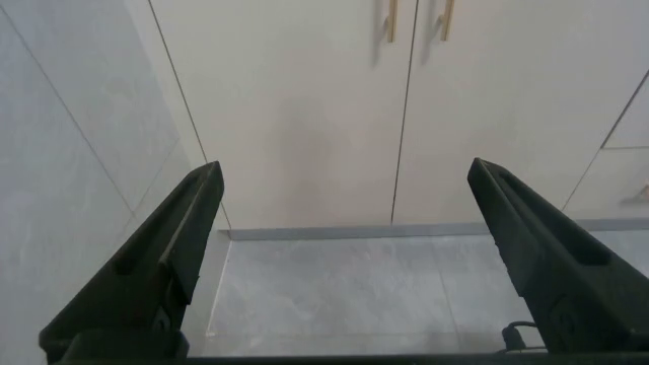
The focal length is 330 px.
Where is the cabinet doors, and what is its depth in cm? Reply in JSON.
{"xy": [303, 112], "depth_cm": 62.0}
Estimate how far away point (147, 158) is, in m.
0.541
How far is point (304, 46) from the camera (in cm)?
53.8
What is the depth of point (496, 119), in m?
0.644
